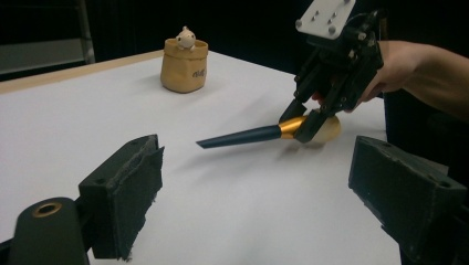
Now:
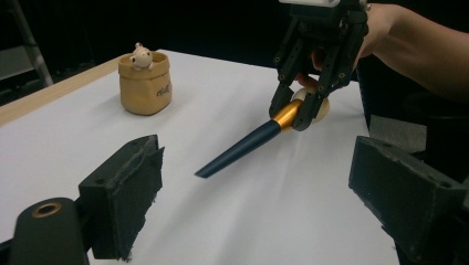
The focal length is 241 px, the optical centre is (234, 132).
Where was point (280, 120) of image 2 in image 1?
moved
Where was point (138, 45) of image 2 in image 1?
[185, 28]
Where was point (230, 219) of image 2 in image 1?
[242, 181]
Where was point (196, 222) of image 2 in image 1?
[211, 177]
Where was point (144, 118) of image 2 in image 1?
[177, 95]
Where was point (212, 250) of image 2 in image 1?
[222, 200]
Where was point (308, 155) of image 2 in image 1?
[324, 148]
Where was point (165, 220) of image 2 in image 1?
[183, 170]
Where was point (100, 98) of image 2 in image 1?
[141, 74]
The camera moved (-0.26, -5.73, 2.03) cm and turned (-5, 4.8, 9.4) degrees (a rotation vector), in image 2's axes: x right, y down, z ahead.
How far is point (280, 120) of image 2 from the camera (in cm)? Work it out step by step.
Same point in image 1: it moved, so can't triangulate
Estimated depth ≈ 24.2 cm
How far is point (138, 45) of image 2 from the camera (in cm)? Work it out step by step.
Same point in image 1: (185, 28)
Lens distortion: small
Corrected for the turn = (185, 28) rotated by (5, -4.8, -9.4) degrees = (142, 11)
Disparity in y = 11 − 45 = -34 px
Pixels from centre = 11 − 132 = -121 px
Depth = (focal length × move down − pixels from centre × move ahead) / disparity = (241 × (-5.73) − (-121) × 2.03) / (-34) = (-1380.93 − (-245.63)) / (-34) = -1135.3 / (-34) = 33.4 cm
